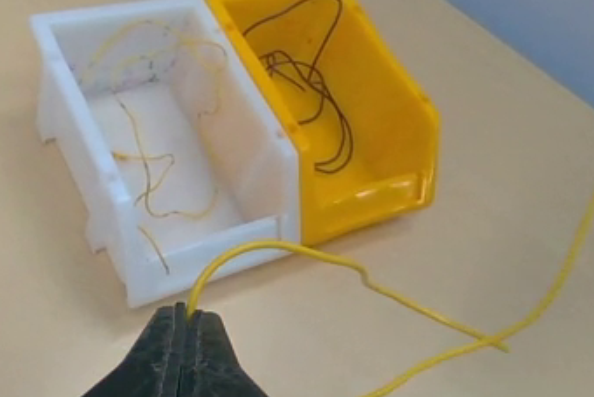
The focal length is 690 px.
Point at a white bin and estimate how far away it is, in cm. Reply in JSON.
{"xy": [147, 70], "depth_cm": 49.4}
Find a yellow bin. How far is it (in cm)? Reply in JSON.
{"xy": [360, 125], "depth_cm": 52.2}
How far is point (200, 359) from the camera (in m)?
0.111
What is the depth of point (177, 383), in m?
0.100
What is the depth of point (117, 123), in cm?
48.4
